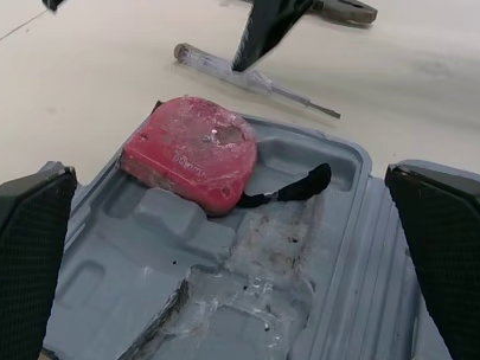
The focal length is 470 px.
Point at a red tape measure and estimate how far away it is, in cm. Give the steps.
Location: (189, 150)
Opposite edges: (143, 126), (249, 175)
Size in the image = sqrt((249 - 143)^2 + (175 - 126)^2) = 117 px
True size ≈ 6.1 cm
Depth = focal length * true size / size in the image = 470 * 6.1 / 117 = 24.5 cm
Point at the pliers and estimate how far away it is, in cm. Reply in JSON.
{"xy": [354, 10], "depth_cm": 36.3}
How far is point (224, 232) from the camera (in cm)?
20.3
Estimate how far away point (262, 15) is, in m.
0.150
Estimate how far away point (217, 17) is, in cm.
38.8
